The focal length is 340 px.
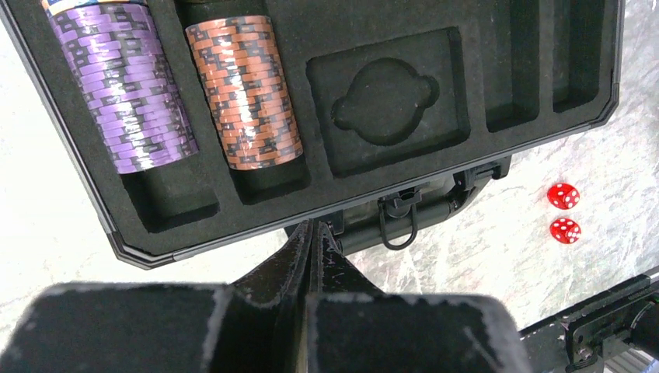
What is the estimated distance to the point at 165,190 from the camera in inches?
7.51

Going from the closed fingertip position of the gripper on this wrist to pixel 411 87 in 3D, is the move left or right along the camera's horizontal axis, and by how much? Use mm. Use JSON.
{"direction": "right", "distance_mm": 58}

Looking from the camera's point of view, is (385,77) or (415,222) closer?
(385,77)

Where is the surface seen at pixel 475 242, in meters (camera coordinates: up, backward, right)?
(-0.049, -0.301, 0.133)

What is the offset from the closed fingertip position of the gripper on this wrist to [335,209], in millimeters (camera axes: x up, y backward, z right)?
(5, -47, 10)

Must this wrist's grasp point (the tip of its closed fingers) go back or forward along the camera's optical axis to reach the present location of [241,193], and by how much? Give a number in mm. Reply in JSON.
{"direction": "forward", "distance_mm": 35}

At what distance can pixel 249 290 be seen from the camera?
7.2 cm

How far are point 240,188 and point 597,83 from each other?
0.25 meters

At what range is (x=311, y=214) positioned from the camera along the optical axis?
0.19 m

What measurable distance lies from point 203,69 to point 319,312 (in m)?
0.15

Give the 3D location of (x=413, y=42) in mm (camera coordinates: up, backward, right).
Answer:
(84, -192, 49)

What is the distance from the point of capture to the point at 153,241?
0.18 m

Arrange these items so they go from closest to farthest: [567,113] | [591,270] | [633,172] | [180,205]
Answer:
[180,205] < [567,113] < [633,172] < [591,270]

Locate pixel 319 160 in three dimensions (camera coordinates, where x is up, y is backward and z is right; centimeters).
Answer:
(1.6, -18.7, -0.5)

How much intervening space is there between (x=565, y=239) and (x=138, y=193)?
351 millimetres

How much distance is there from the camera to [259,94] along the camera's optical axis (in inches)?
6.11

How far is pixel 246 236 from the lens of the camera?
0.617 feet

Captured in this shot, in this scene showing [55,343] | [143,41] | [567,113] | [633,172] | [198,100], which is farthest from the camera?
[633,172]

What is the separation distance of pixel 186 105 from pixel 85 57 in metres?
0.04

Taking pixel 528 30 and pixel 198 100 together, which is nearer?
pixel 198 100

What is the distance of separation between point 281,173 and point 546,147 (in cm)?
23.9

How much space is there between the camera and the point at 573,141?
29.8 centimetres

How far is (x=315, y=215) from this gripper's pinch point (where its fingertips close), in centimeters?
4.5

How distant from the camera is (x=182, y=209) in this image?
0.20 metres

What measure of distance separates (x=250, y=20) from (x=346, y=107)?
0.07m

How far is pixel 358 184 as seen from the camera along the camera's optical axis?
0.645 ft

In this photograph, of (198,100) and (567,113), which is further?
(567,113)
